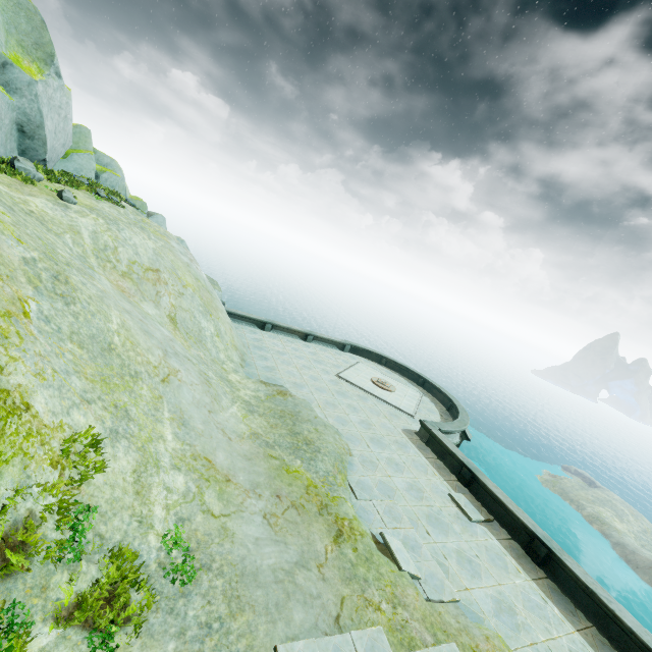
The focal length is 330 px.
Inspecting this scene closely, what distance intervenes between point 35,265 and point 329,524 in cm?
985

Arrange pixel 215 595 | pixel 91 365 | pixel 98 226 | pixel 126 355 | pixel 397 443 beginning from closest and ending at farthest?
1. pixel 215 595
2. pixel 91 365
3. pixel 126 355
4. pixel 98 226
5. pixel 397 443

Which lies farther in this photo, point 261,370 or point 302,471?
point 261,370

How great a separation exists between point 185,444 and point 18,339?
460 centimetres

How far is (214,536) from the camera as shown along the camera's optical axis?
24.3 ft

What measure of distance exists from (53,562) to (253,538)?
3926mm

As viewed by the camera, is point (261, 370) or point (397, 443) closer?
point (397, 443)

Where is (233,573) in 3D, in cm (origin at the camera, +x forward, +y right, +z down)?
(681, -193, 516)

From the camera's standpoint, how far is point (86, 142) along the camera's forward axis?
1953 cm

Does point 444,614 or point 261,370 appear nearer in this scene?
point 444,614

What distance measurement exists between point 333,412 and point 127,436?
11.0 metres

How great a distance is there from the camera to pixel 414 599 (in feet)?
25.9

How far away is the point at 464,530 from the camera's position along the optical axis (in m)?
12.0

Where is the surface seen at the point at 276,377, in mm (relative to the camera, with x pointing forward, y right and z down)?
(18312, -2775, 2890)

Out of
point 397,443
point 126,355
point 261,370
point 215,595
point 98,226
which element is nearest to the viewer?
point 215,595

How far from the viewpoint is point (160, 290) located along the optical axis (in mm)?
14406

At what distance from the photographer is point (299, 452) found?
11.6m

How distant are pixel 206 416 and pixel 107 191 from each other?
14.6 meters

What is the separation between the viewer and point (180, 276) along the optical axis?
16.6m

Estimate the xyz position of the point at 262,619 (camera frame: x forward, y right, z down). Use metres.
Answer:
(6.22, -1.21, 5.61)

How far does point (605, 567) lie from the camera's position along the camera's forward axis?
113ft

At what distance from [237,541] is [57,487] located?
393cm

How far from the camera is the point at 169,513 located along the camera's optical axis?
7141mm
